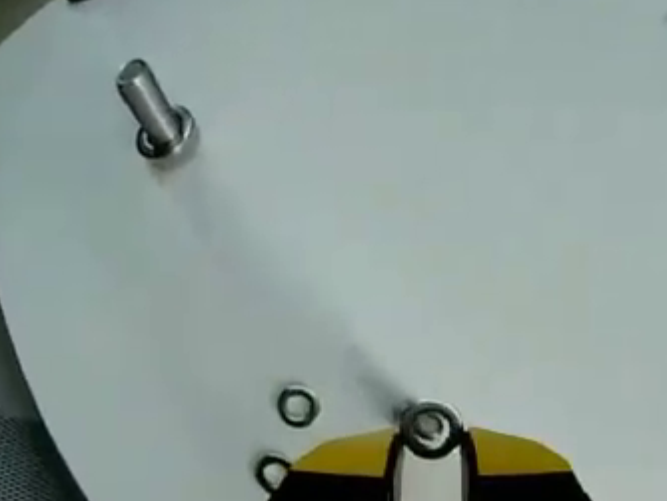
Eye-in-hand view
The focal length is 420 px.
Q: From this vantage point, how far off is the washer at (430, 428)? Round it.
A: approx. 12 centimetres
Q: Distance from camera: which is greater, the surface at (580, 134) or the stud at (152, 106)?
A: the surface at (580, 134)
Q: How far back from the lens is the surface at (456, 90)? Round it.
A: approx. 23 centimetres
Q: Give an estimate of the distance between the washer at (430, 428) and the surface at (456, 90). Round it.
A: approx. 19 centimetres
